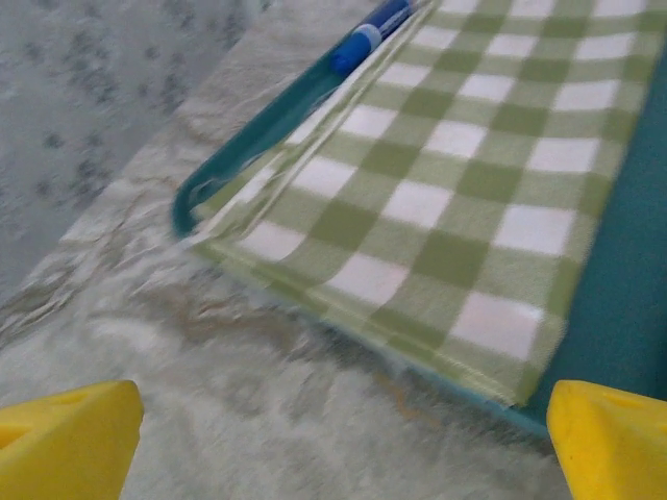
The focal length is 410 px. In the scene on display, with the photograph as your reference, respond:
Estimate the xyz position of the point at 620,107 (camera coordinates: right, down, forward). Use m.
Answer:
(0.137, -0.070, 0.197)

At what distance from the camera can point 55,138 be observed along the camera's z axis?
278mm

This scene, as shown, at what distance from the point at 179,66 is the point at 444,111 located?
26.7cm

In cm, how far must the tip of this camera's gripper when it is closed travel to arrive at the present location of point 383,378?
5.8

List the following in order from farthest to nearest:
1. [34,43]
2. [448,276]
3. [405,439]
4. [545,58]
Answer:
[34,43]
[545,58]
[448,276]
[405,439]

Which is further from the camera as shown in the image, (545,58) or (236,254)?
(545,58)

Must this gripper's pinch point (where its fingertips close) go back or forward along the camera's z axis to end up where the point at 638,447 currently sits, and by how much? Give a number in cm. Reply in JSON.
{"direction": "back", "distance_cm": 2.7}

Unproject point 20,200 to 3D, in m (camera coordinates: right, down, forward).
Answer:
(-0.208, -0.033, 0.264)

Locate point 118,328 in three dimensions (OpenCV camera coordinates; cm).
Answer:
(-9.9, 3.5, 18.3)

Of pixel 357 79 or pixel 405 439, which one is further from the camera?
pixel 357 79

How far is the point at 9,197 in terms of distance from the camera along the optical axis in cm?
25.7

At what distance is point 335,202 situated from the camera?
0.639ft

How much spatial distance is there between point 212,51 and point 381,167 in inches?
11.64

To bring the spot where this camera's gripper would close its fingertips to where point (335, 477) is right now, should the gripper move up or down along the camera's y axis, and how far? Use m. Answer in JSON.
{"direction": "down", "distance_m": 0.038}

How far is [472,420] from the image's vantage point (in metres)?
0.134

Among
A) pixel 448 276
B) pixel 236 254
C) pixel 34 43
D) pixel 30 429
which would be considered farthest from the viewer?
pixel 34 43

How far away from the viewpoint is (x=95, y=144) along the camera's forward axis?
12.08 inches

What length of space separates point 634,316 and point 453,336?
62 millimetres

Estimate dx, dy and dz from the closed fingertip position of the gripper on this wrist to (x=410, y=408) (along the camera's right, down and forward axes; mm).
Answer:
(23, 19, 47)

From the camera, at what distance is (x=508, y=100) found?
219 mm

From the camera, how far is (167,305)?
186 millimetres

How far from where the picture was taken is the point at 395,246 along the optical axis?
0.172 metres

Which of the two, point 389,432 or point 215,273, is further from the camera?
point 215,273

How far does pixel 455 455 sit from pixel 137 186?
22.4 cm

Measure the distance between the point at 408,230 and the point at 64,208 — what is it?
25.6cm

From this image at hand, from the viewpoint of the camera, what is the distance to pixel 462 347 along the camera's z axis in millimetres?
134

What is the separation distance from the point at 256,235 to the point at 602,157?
0.159 meters
